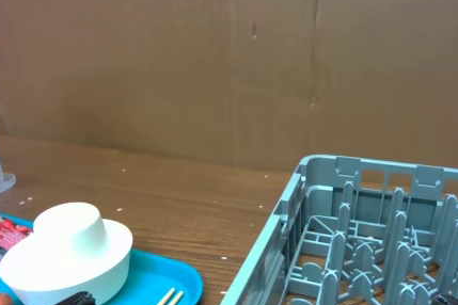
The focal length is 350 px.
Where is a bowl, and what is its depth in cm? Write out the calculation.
Location: (68, 260)
Endpoints: (34, 230), (111, 297)
Size in pixels = √((111 − 34)² + (297 − 230)²) = 102 px
Physical size ≈ 9.4 cm
Depth = focal length × physical size / size in pixels = 350 × 9.4 / 102 = 32.3 cm
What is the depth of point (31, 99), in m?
0.781
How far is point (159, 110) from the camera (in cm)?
68.2
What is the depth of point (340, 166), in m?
0.430
